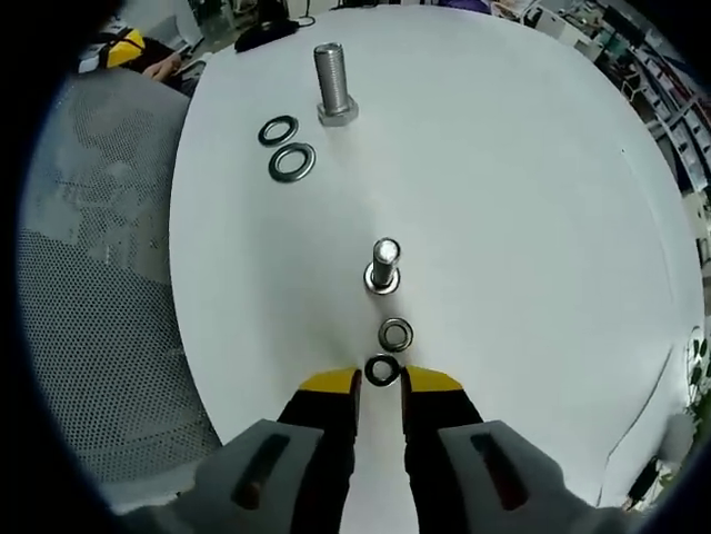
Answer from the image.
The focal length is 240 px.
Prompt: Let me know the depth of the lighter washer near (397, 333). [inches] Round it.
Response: Roughly 5 in.

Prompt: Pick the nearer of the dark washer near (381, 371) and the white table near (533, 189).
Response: It looks like the dark washer is nearer.

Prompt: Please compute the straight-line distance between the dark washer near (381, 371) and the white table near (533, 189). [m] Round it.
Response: I'd say 0.18 m.

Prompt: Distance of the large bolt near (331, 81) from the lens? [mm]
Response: It's roughly 124 mm from the lens.

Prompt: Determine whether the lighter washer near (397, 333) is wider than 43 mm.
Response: no

